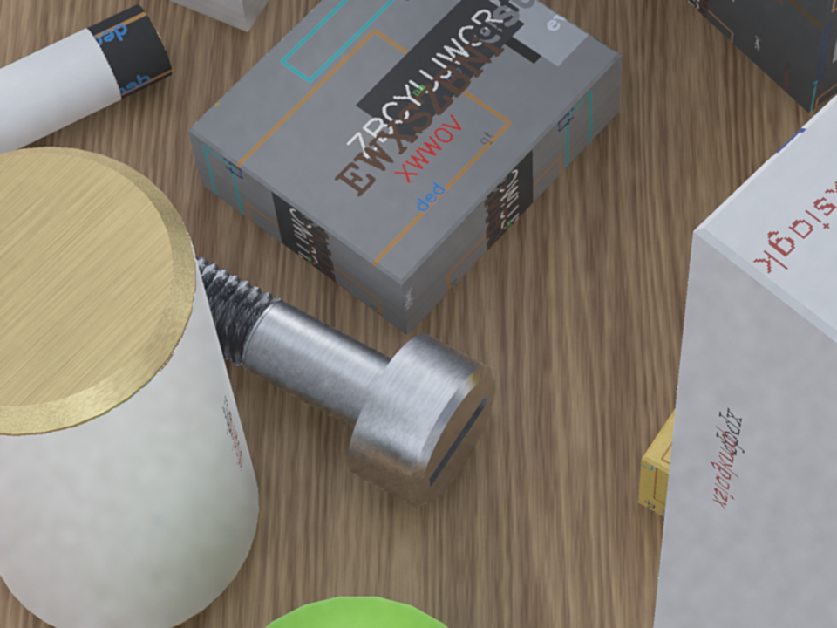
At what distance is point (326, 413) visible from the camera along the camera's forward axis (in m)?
0.568

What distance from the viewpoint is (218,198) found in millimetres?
618

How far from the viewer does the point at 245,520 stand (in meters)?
0.554

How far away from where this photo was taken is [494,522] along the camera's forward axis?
570 millimetres

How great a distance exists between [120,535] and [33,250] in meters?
0.071

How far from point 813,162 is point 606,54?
33.3 centimetres

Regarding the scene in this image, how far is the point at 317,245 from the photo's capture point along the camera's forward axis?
1.944ft

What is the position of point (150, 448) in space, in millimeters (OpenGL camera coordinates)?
(-55, -28, -481)

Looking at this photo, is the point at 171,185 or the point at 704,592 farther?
the point at 171,185

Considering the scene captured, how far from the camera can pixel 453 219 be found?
579 millimetres

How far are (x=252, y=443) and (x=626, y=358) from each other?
0.315ft

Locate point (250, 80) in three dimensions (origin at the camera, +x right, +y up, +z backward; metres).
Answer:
(-0.043, 0.060, -0.602)

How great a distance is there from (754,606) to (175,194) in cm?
31.3

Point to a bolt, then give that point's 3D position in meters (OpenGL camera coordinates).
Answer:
(361,387), at (-0.014, -0.018, -0.558)

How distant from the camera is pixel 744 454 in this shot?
0.302m

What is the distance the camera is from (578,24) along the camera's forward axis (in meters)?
0.639

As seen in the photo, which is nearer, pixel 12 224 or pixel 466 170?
pixel 12 224

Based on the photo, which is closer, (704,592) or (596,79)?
(704,592)
